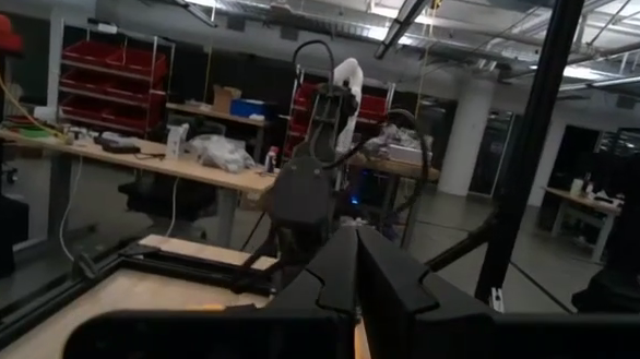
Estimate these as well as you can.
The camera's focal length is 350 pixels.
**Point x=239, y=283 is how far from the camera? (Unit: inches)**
28.4 inches

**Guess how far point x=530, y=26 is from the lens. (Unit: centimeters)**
395.8 centimeters

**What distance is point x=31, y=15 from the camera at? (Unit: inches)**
166.5 inches

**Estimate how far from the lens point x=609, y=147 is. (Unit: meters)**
4.412 meters

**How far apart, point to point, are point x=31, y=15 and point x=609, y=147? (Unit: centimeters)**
728.4 centimeters

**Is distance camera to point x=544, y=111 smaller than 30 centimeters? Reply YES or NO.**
NO

